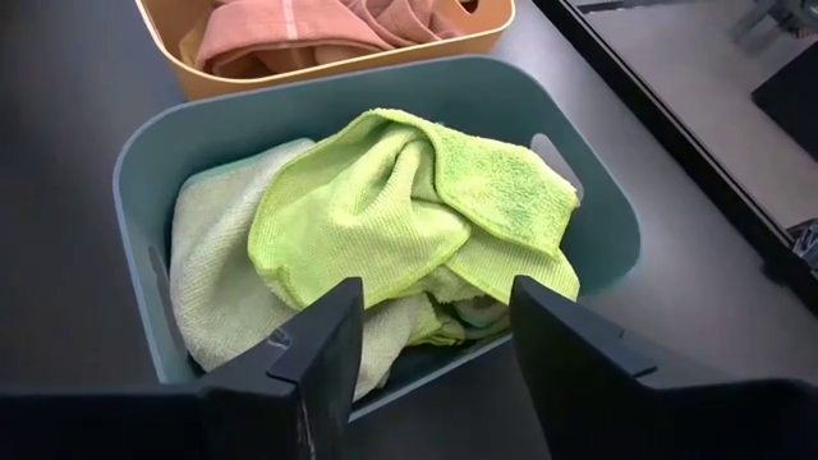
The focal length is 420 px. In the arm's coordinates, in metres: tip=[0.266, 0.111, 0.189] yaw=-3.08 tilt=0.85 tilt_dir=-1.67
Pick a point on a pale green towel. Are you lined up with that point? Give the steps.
Pale green towel: at (210, 276)
Where the gripper would land, going straight down: (383, 372)
Error right in the picture ≈ -0.090 m
Error up in the picture ≈ 0.039 m
Picture right, in the arm's axes = (cos(yaw), sin(yaw)) = (cos(-3.08), sin(-3.08)) = (-0.998, -0.062)
Picture up, in the arm's axes = (-sin(yaw), cos(yaw)) = (0.062, -0.998)
Move = error right * picture right + error up * picture up = -0.090 * (-0.998, -0.062) + 0.039 * (0.062, -0.998) = (0.092, -0.033) m
New position = tip + move = (0.266, 0.111) + (0.092, -0.033) = (0.358, 0.078) m
Distance to move = sqrt(0.092^2 + (-0.033)^2) = 0.098 m
Lined up (within 0.02 m)? 0.098 >= 0.02, so no
